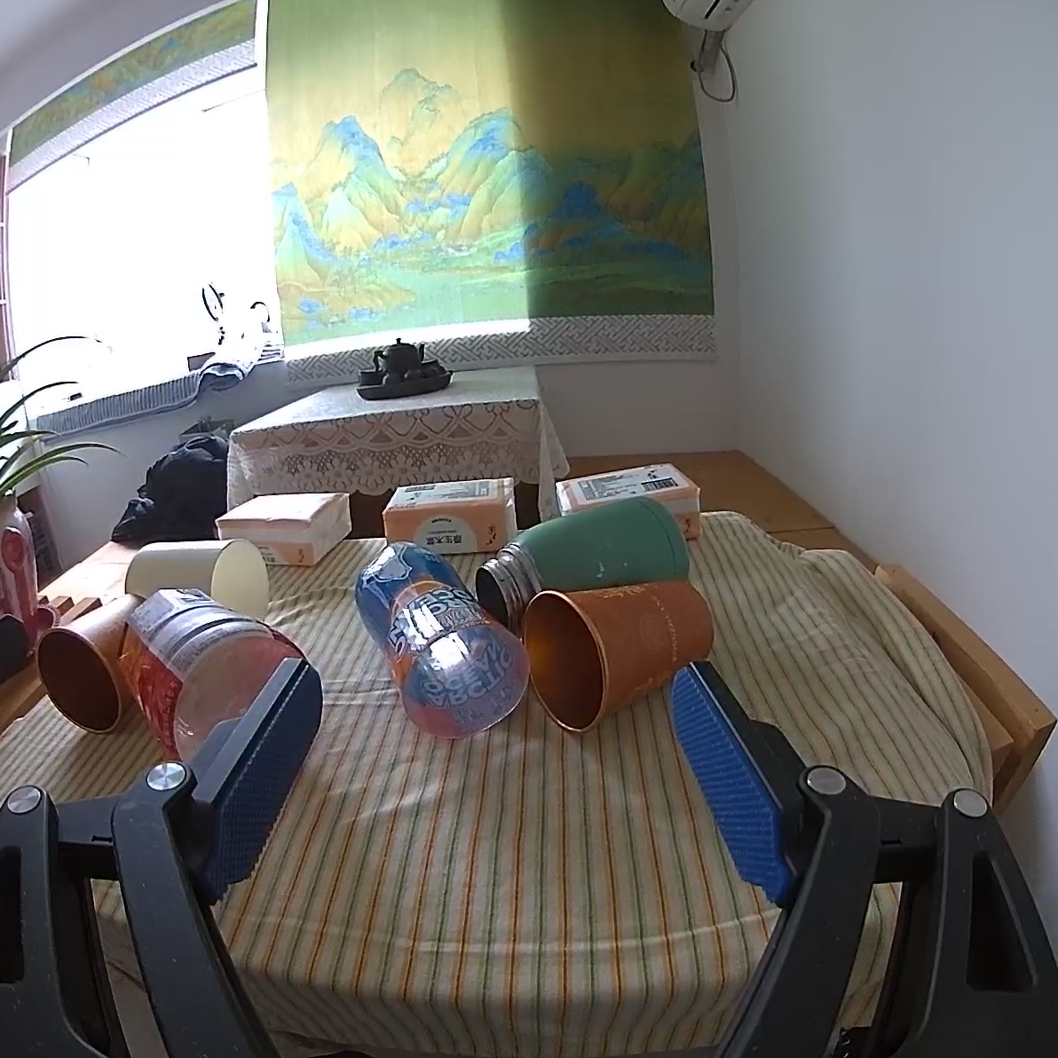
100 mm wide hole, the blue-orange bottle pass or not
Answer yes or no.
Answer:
yes
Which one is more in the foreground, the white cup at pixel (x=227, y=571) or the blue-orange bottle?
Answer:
the blue-orange bottle
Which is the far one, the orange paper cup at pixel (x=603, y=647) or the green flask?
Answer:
the green flask
